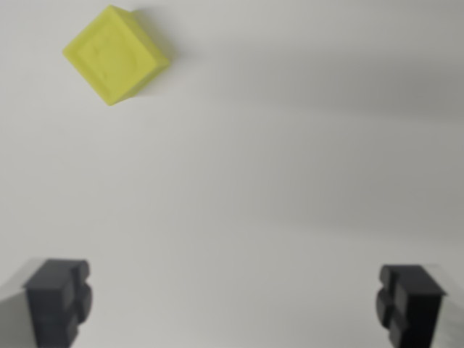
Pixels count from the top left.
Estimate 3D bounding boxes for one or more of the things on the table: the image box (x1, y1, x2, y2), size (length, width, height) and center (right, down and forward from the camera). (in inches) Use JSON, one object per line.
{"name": "yellow cube", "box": [63, 6, 170, 105], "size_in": [2.3, 2.2, 2.0], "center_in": [-3.5, -3.8, 12.3]}

